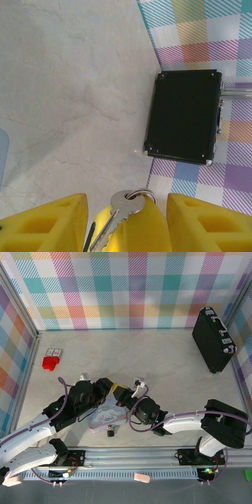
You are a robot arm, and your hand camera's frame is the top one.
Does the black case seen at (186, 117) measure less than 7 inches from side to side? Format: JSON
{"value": false}
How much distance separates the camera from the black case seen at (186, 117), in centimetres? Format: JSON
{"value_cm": 64.0}
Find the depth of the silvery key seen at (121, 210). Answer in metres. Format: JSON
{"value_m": 0.096}
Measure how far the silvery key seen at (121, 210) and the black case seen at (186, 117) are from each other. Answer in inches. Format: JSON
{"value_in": 22.8}
